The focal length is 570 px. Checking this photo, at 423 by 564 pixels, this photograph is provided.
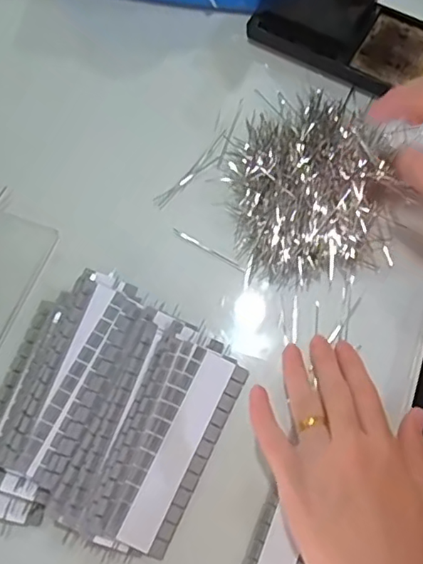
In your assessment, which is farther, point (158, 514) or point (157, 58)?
point (157, 58)

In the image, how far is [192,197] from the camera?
438 mm

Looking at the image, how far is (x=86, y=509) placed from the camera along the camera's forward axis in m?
0.359

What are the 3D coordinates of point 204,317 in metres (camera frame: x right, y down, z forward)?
(-0.004, 0.025, 0.403)

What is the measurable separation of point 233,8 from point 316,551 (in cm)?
43.1

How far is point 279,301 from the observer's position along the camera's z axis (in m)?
0.404

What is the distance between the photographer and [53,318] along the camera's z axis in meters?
0.406

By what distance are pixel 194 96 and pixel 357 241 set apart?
7.41 inches

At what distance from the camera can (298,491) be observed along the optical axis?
316 millimetres

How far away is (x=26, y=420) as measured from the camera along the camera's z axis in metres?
0.369

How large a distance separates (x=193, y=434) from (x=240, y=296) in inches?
3.93

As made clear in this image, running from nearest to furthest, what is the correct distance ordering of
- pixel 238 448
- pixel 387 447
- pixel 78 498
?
pixel 387 447 → pixel 78 498 → pixel 238 448

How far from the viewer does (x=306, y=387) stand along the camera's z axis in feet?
1.172

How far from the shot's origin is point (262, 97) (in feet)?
1.508

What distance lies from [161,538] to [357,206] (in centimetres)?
26.2

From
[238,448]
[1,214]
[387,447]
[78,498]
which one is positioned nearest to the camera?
[387,447]

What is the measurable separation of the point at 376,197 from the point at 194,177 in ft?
0.462

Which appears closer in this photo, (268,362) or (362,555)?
(362,555)

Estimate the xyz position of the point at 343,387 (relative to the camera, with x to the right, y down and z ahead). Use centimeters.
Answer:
(8.3, 6.6, 35.4)

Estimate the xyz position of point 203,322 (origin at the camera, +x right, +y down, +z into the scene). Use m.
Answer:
(-0.005, 0.028, 0.401)

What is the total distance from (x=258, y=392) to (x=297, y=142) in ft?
0.677

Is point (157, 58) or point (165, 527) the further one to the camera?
point (157, 58)

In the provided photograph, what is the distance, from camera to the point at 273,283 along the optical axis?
0.408 metres
